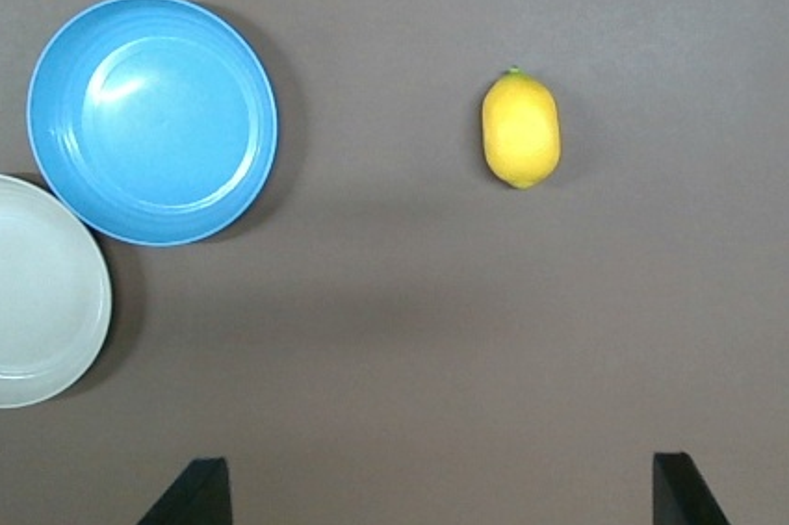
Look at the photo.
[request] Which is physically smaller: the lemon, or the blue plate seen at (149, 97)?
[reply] lemon
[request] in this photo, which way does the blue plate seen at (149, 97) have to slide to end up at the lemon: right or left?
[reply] right
